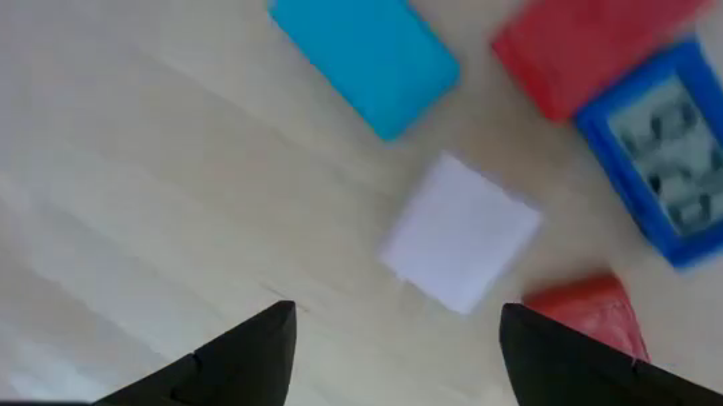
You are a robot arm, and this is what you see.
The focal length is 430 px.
Verify: TCP axis passes within 2 inches of the pale pink square at x=461, y=250. -> Yep
vertical gripper-frame offset to the teal block at x=369, y=54? -> Up: 2.6 inches
Which way is the red block at x=592, y=311 from the fingertips, left or right, and how far? -> Right: 2.9 inches
After going 1 inch forward, am I still short of the teal block at x=369, y=54? -> Yep
What forward distance along the gripper's axis separates the fingertips from the red block at x=592, y=311? -> 1.6 inches
